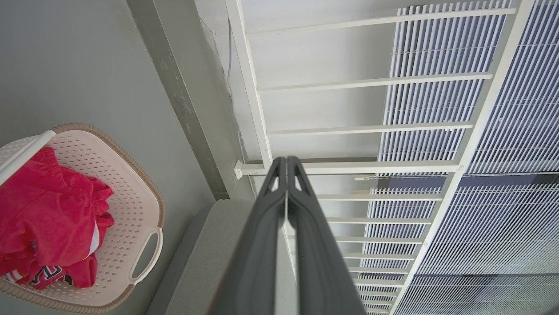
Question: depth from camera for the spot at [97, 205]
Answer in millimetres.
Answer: Looks like 422 millimeters.

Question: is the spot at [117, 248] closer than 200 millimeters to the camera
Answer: no

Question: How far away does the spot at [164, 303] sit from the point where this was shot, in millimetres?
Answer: Around 544 millimeters.

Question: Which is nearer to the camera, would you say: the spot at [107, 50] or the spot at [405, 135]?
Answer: The spot at [107, 50] is nearer the lens.

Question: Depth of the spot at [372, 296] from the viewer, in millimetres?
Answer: Its depth is about 1574 millimeters.

